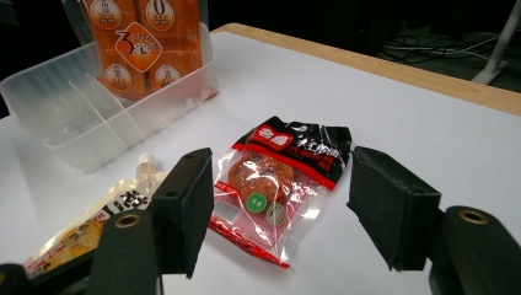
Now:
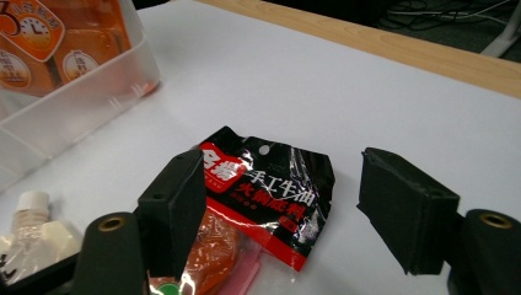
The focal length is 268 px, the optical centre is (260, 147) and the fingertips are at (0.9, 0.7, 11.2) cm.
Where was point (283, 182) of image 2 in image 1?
[318, 145]
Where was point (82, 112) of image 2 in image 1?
[169, 107]
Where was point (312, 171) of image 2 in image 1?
[336, 139]
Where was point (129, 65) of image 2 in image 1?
[201, 77]
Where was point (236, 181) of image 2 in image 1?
[287, 145]
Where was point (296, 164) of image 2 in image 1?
[325, 135]
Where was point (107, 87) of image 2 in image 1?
[185, 92]
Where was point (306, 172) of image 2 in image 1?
[332, 139]
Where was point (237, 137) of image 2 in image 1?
[283, 122]
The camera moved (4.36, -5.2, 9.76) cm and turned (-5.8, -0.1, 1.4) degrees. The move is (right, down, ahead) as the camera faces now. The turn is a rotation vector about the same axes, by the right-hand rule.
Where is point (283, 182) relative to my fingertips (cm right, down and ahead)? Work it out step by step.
In image 1: (318, 145)
Lens distortion: small
With the camera's turn undone = (318, 145) rotated by (5.8, 0.1, -1.4) degrees = (318, 116)
Parallax in y = 116 - 182 = -66 px
Pixels from centre = 116 - 147 = -31 px
Depth = (focal length × move down - pixels from centre × move ahead) / parallax = (268 × (-5.2) - (-31) × 9.76) / (-66) = (-1393.6 - (-302.56)) / (-66) = -1091.04 / (-66) = 16.5 cm
Right of the camera = (x - centre x) × depth / focal length = (283 - 260) × 16.5 / 268 = 1.4 cm
Down from the camera = (y - centre y) × depth / focal length = (182 - 147) × 16.5 / 268 = 2.2 cm
Offset = (right, down, depth) - fingertips = (1.4, 2.2, 16.5) - (0.9, 0.7, 11.2) = (0.5, 1.5, 5.3) cm
If I closed now, would that point be between the fingertips? no
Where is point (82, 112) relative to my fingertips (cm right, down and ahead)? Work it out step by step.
In image 1: (169, 107)
Lens distortion: small
With the camera's turn undone = (169, 107) rotated by (5.8, 0.1, -1.4) degrees = (166, 81)
Parallax in x = 166 - 82 = 84 px
Pixels from centre = 166 - 260 = -94 px
Depth = (focal length × move right - pixels from centre × move ahead) / parallax = (268 × 4.36 - (-94) × 9.76) / 84 = (1168.48 - (-917.44)) / 84 = 2085.92 / 84 = 24.8 cm
Right of the camera = (x - centre x) × depth / focal length = (82 - 260) × 24.8 / 268 = -16.5 cm
Down from the camera = (y - centre y) × depth / focal length = (112 - 147) × 24.8 / 268 = -3.2 cm
Offset = (right, down, depth) - fingertips = (-16.5, -3.2, 24.8) - (0.9, 0.7, 11.2) = (-17.4, -3.9, 13.6) cm
If I closed now, would that point be between the fingertips? no
